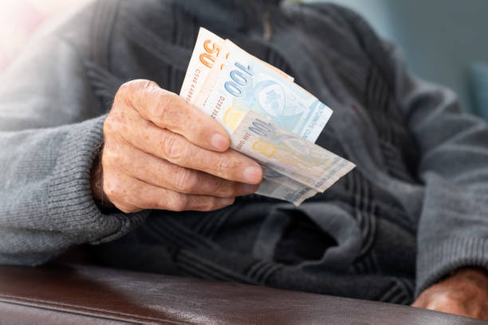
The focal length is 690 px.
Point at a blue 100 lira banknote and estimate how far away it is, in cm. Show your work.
Pixel: (261, 95)
Edges: (210, 77), (326, 122)
Size in the image = √((326 − 210)² + (122 − 77)²) = 124 px
True size ≈ 7.2 cm
Distance from the camera = focal length × true size / size in the image = 690 × 7.2 / 124 = 40.1 cm
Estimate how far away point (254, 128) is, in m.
0.392
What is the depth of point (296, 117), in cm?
40.4
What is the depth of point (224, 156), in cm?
39.7
